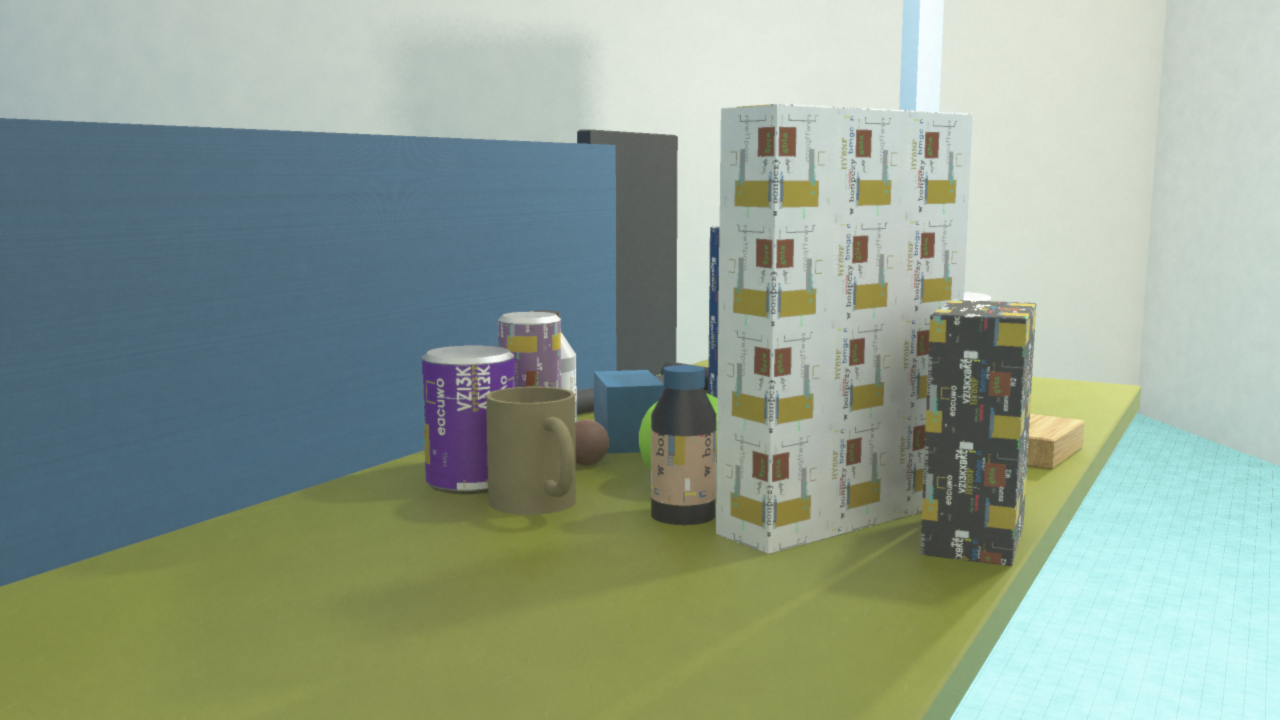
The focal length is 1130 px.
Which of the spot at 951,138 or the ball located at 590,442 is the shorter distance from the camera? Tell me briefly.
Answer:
It's the spot at 951,138.
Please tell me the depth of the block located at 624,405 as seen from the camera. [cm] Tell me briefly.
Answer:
It's roughly 102.7 cm from the lens.
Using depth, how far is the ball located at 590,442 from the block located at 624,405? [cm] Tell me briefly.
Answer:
Estimated: 7.0 cm.
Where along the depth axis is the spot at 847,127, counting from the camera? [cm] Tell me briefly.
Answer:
I'd say 75.0 cm.
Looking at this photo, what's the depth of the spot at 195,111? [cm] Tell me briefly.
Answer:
It's 421.4 cm away.
